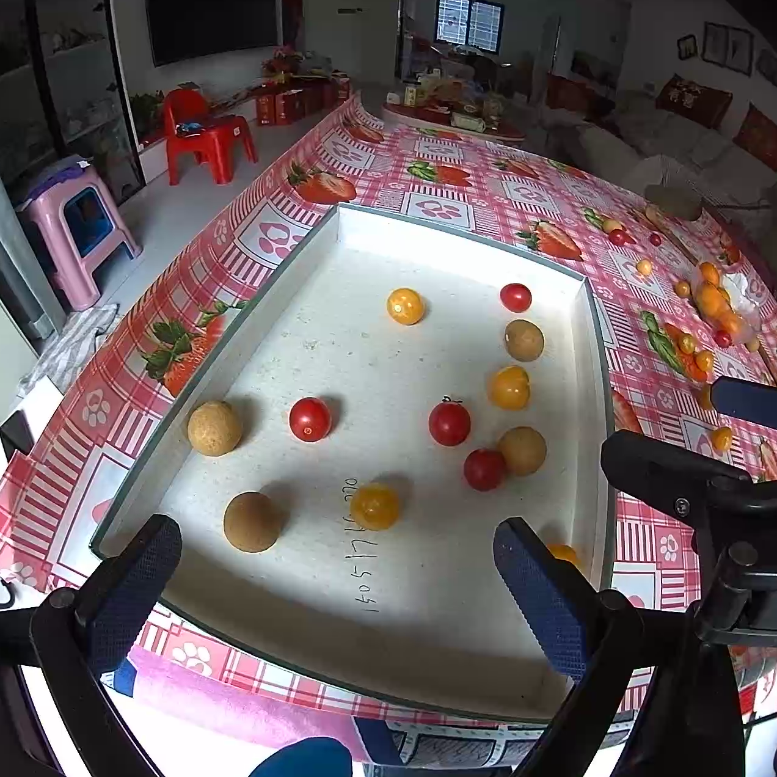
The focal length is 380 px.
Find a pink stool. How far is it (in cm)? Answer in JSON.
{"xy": [79, 222], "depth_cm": 95.6}
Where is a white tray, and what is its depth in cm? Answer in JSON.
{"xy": [445, 641], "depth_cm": 13.4}
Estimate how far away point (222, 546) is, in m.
0.156
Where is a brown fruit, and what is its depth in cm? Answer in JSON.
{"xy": [251, 520], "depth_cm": 14.3}
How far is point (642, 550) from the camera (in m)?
0.153
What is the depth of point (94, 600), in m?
0.061
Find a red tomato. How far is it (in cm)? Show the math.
Location: (309, 418)
Edges: (310, 397), (310, 441)
Apparent size = 441 - 397 = 44 px
Actual size ~ 2.1 cm
Distance = focal length * actual size / apparent size = 380 * 2.1 / 44 = 18.1 cm
